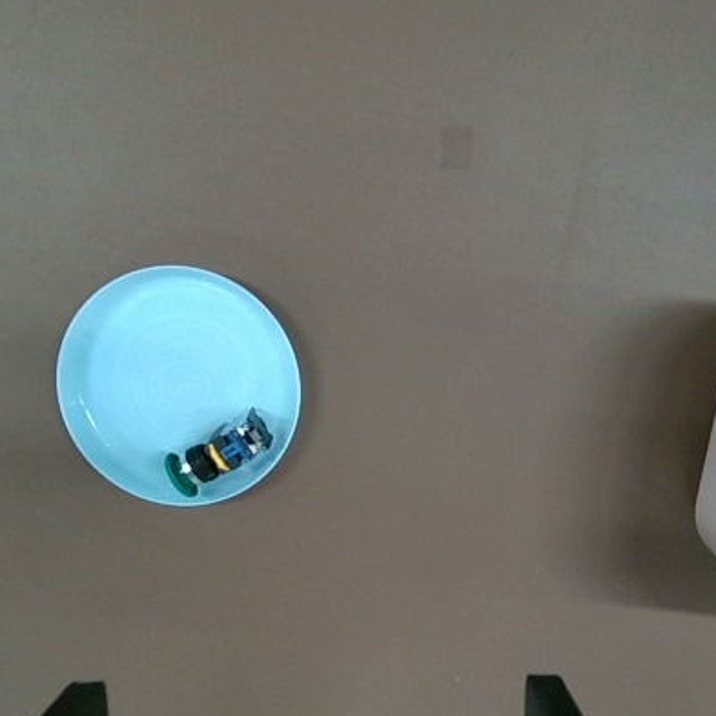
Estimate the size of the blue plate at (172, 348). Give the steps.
Physical size ≈ 18.4 cm
Edge pixels: (57, 386), (299, 386)
Size in pixels = 299 − 57 = 242 px
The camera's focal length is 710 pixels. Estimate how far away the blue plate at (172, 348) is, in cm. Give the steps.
Depth = focal length × physical size ÷ size in pixels = 710 × 18.4 ÷ 242 = 54.0 cm
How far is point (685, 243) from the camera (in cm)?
52.3
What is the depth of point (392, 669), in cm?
61.1
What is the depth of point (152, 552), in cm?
58.4
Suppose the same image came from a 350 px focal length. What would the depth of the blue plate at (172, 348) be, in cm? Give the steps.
Depth = focal length × physical size ÷ size in pixels = 350 × 18.4 ÷ 242 = 26.6 cm
